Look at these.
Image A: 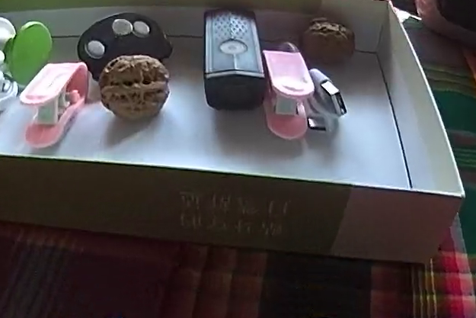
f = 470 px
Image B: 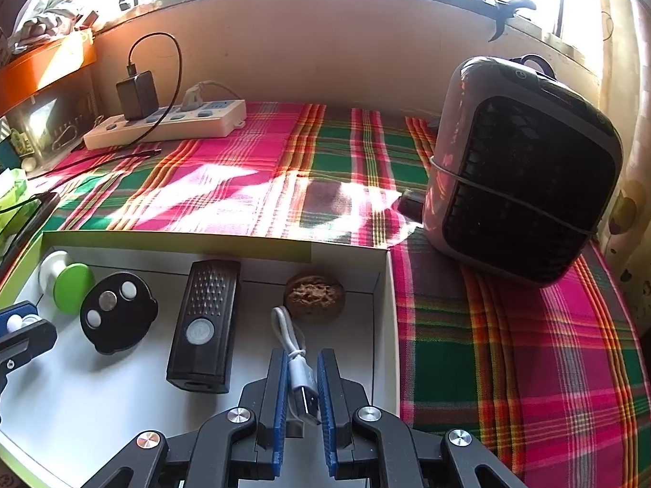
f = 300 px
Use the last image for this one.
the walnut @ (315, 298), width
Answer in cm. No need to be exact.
3
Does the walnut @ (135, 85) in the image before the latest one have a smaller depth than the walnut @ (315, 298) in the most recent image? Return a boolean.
False
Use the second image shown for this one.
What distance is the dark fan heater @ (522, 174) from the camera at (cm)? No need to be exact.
11
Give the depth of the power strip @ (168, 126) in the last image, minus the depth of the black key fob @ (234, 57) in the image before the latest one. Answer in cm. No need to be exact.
10
